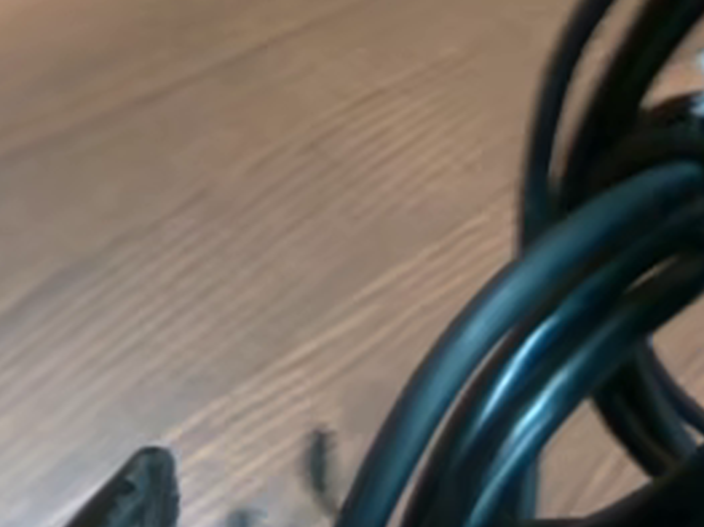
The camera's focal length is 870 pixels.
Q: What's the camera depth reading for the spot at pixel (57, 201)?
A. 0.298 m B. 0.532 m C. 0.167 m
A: B.
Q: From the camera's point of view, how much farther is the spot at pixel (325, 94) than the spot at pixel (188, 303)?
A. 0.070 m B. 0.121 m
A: B.
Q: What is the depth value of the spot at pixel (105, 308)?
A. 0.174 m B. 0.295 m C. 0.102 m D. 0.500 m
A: D.
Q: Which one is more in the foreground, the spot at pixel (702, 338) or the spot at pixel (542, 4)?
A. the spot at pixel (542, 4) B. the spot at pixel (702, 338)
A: B.
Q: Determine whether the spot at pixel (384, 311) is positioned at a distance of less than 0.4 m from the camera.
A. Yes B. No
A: B.
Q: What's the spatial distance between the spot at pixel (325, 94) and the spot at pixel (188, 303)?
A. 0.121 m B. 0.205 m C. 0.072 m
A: B.
